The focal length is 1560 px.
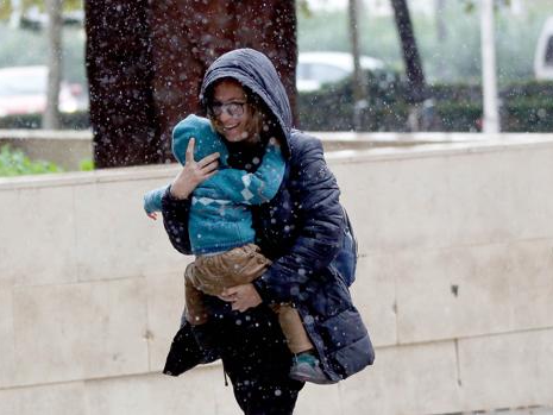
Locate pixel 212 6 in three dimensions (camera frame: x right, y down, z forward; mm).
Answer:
(-375, -1174, 9120)

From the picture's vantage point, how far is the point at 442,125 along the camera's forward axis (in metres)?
25.1

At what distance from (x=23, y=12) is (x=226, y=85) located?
2590cm

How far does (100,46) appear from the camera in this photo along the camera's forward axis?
10.2 m

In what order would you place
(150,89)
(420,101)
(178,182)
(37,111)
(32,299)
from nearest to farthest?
1. (178,182)
2. (32,299)
3. (150,89)
4. (420,101)
5. (37,111)

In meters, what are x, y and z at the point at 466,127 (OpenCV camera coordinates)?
(3.19, -1.34, 26.26)

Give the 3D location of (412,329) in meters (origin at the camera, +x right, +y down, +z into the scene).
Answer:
(0.70, 0.64, 8.14)

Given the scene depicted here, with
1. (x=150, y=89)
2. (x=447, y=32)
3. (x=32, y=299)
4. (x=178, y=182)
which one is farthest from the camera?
(x=447, y=32)

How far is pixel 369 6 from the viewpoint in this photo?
51937 mm

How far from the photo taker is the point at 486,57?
90.4 ft

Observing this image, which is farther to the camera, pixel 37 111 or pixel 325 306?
pixel 37 111

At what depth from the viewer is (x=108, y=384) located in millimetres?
7971

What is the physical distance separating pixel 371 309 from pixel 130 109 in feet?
8.33

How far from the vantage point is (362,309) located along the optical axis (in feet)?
26.4

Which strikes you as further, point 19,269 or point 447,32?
point 447,32

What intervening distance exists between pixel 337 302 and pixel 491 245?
303 centimetres

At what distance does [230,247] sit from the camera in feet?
17.1

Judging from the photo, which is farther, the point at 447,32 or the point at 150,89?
the point at 447,32

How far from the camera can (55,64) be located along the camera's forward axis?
25690 millimetres

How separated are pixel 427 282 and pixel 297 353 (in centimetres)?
296

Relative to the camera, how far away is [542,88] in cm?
2875

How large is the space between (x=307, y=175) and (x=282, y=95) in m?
0.28

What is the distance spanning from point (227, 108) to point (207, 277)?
57 cm
